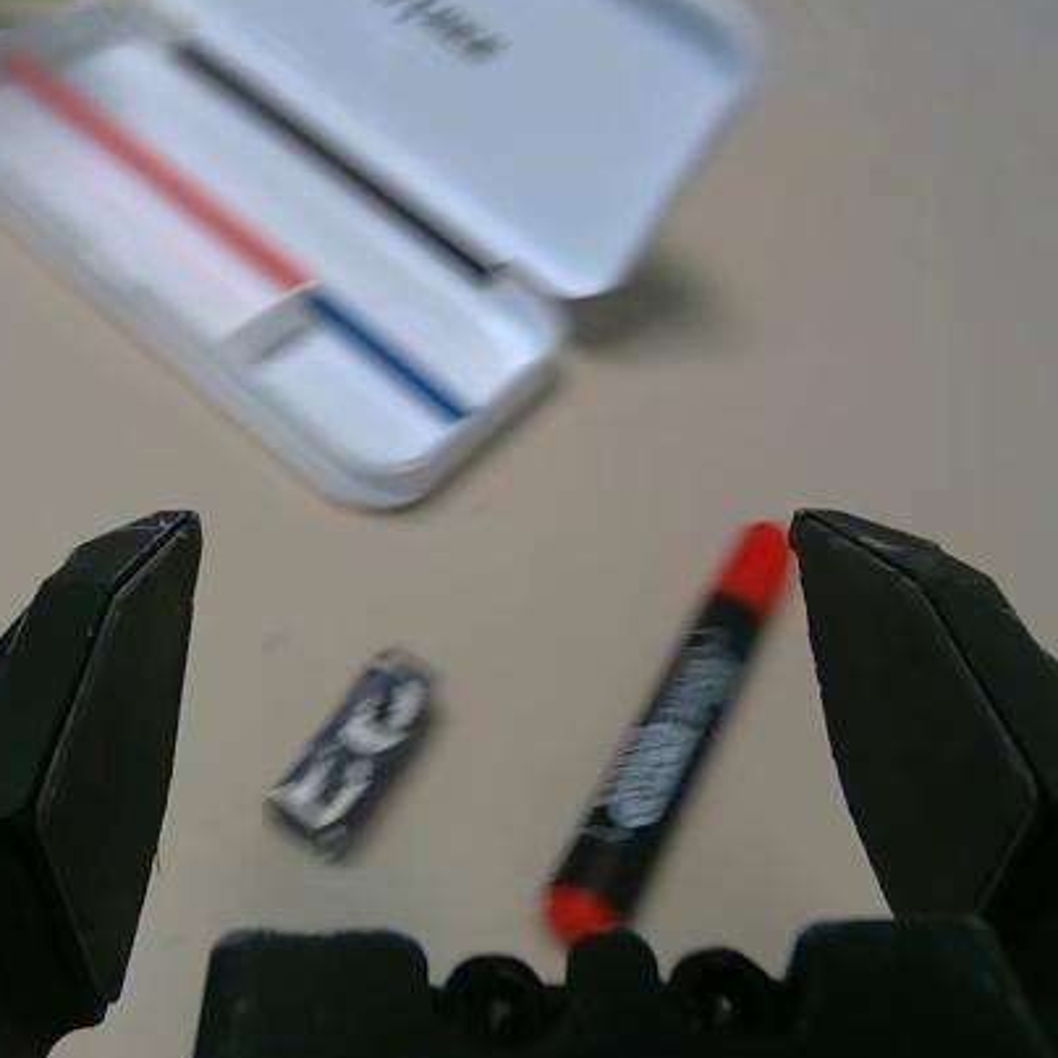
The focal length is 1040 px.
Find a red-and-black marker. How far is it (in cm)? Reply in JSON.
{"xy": [595, 889], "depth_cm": 20.7}
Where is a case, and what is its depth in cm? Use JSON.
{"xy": [409, 98], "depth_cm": 30.1}
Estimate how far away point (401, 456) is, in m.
0.266
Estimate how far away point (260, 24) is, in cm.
31.7
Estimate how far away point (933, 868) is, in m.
0.089
